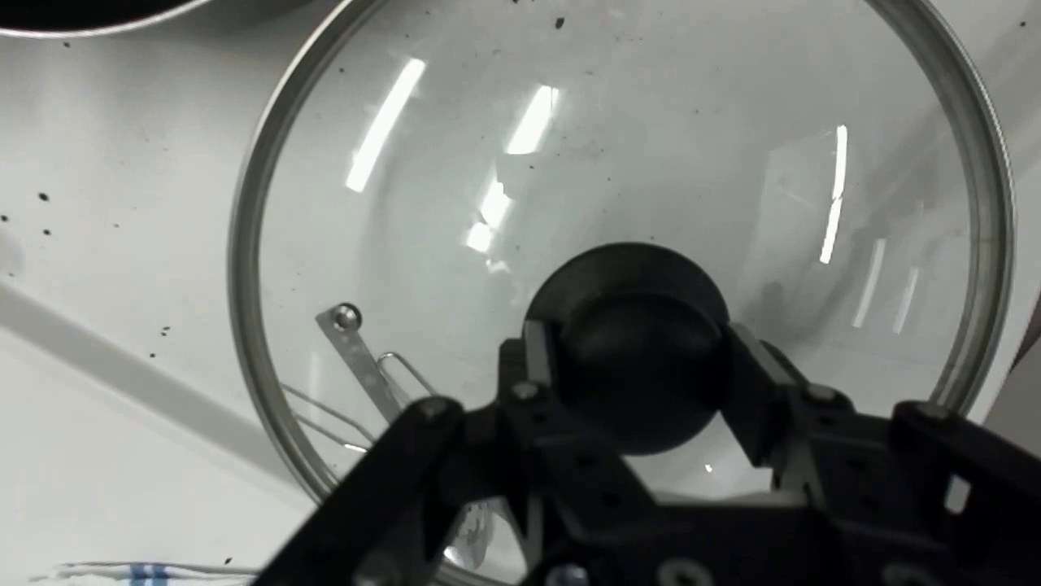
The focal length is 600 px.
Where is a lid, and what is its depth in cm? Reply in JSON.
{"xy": [497, 135], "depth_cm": 28.1}
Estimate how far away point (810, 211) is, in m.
0.287
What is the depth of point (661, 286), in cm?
15.8
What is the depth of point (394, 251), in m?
0.305
